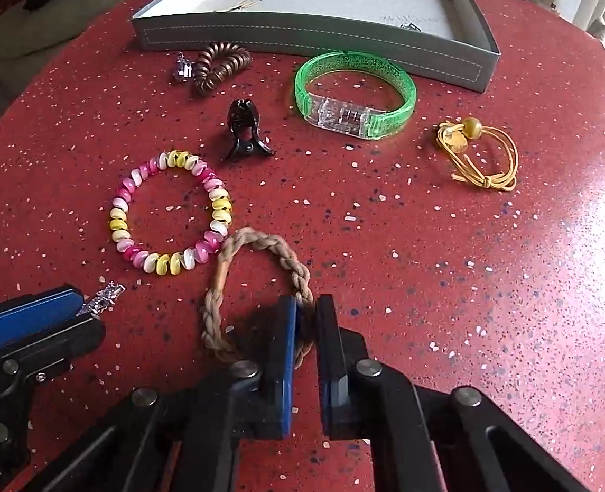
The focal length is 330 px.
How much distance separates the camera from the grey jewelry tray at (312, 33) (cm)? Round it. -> 19 centimetres
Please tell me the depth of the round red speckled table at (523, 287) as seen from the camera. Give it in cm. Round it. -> 13 centimetres
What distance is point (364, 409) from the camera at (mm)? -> 72 millimetres
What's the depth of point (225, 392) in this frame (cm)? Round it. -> 7 centimetres
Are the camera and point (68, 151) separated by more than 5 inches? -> yes
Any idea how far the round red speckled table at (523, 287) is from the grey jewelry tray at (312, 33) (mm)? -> 203 millimetres
